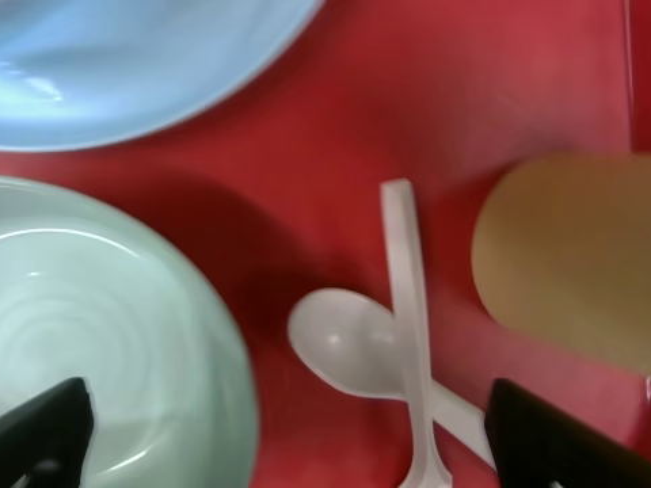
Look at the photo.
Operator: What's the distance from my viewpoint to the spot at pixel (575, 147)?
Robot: 17.4 centimetres
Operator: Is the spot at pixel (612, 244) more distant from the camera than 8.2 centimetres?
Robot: yes
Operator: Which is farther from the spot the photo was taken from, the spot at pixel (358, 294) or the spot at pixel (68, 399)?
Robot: the spot at pixel (358, 294)
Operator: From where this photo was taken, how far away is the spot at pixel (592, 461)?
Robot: 6.6 centimetres
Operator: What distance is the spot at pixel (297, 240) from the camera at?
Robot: 15.0 centimetres
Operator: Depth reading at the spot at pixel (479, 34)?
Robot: 15.6 centimetres
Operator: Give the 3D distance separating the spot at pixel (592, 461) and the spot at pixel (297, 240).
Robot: 10.2 centimetres
